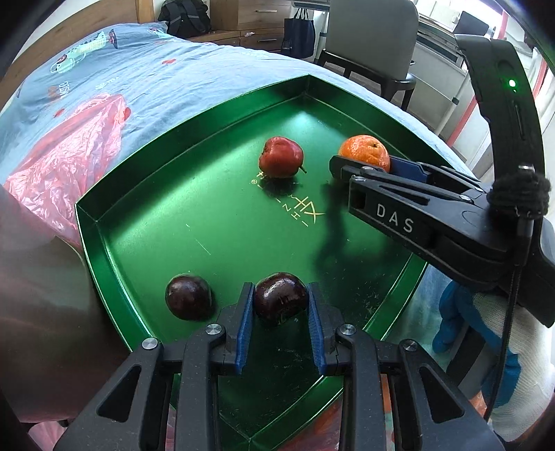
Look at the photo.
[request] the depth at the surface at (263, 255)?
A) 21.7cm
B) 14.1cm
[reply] B)
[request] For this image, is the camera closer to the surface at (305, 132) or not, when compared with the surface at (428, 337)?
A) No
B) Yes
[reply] A)
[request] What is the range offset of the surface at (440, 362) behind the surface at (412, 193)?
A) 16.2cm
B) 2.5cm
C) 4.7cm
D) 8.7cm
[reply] B)
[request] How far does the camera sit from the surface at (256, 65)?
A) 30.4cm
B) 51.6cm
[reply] A)
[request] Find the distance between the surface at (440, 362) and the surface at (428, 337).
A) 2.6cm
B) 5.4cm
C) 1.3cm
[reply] A)
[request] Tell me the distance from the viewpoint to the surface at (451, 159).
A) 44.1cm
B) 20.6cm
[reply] B)
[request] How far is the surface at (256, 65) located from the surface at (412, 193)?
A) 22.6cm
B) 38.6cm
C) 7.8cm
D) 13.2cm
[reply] B)
